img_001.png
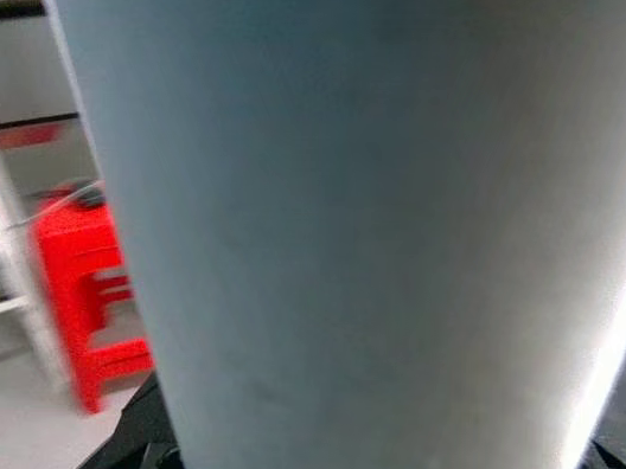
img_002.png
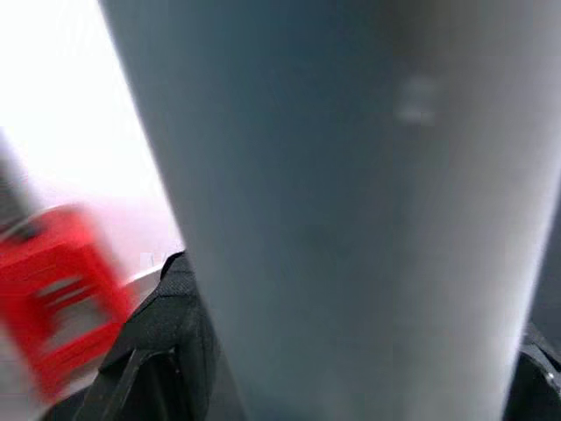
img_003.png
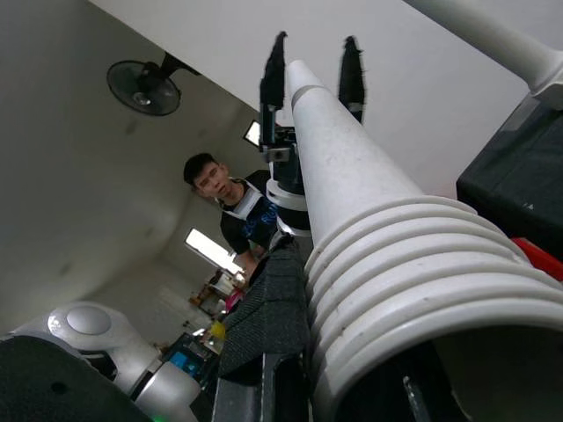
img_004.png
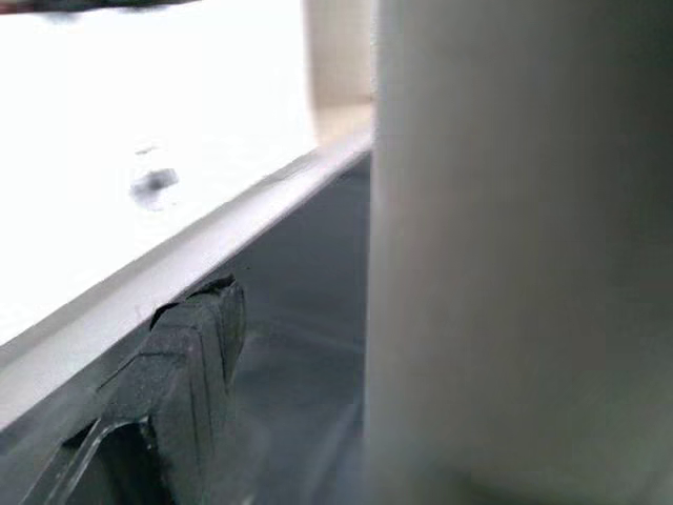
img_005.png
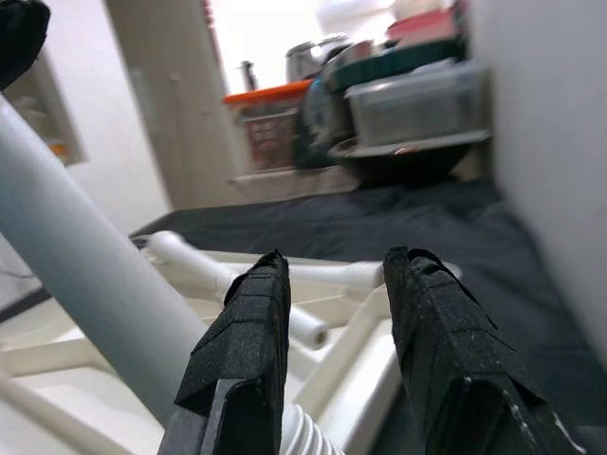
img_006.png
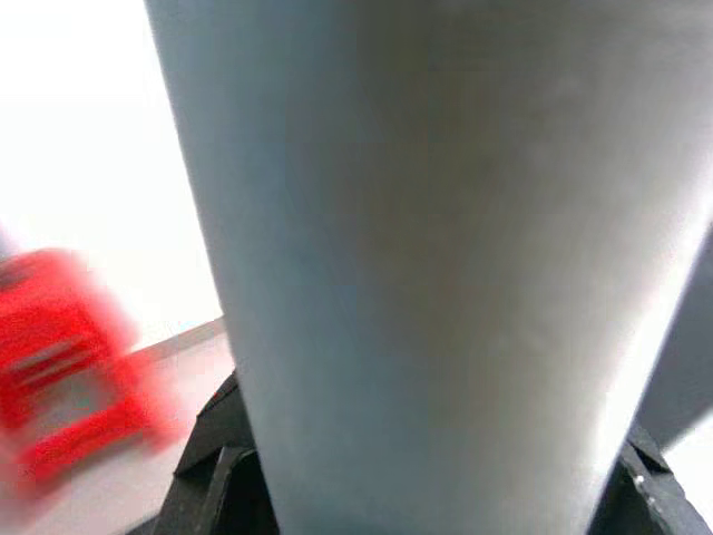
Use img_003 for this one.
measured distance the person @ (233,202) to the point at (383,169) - 45 inches
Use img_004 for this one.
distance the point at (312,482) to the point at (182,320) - 5 inches
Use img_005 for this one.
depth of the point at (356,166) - 37 inches
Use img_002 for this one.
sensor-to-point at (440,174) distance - 2 inches
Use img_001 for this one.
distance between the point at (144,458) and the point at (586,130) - 3 inches
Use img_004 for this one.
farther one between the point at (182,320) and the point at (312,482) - the point at (312,482)
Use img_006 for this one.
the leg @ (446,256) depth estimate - 2 inches
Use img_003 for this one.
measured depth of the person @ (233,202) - 50 inches
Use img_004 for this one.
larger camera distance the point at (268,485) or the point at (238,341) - the point at (268,485)
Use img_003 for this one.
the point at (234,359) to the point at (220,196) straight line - 47 inches
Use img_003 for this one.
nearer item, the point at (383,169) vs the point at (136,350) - the point at (383,169)
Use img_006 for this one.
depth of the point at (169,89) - 2 inches
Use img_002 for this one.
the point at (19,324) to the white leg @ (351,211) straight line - 42 inches
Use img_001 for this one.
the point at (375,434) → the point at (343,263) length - 1 inch
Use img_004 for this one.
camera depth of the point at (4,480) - 7 inches
